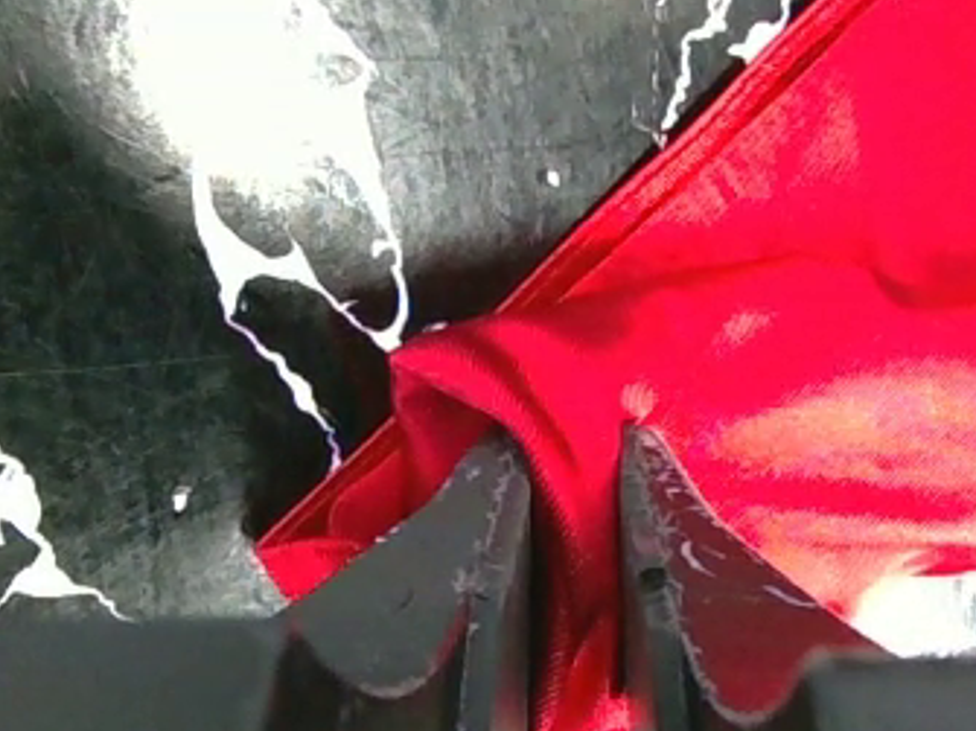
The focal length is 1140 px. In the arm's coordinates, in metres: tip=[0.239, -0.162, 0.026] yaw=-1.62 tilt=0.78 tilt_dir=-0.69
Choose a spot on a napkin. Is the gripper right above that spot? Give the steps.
Napkin: pixel (945, 263)
Going straight down, the gripper lands at: (517, 403)
Error right in the picture ≈ 0.077 m
Error up in the picture ≈ 0.014 m
Picture right, in the arm's axes = (cos(yaw), sin(yaw)) = (cos(-1.62), sin(-1.62)) = (-0.049, -0.999)
Picture up, in the arm's axes = (-sin(yaw), cos(yaw)) = (0.999, -0.049)
Move = error right × picture right + error up × picture up = 0.077 × (-0.049, -0.999) + 0.014 × (0.999, -0.049) = (0.010, -0.078) m
Target = tip + move = (0.239, -0.162) + (0.010, -0.078) = (0.249, -0.240) m
Length of the move = √(0.010² + (-0.078)²) = 0.079 m
Lined up (within 0.02 m)? 0.079 ≥ 0.02, so no
